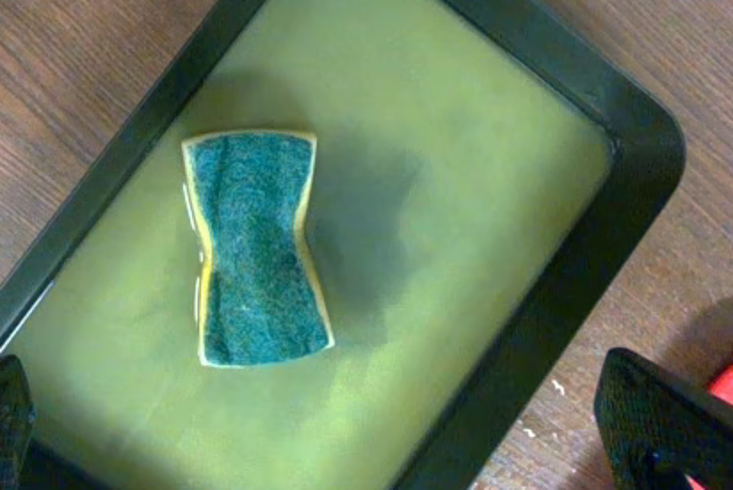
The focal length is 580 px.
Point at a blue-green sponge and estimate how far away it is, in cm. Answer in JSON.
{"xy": [258, 250], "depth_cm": 22.5}
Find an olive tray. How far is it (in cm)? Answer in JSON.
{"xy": [459, 180], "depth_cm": 26.1}
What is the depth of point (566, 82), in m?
0.261
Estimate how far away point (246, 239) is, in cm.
22.4
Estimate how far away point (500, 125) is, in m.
0.264
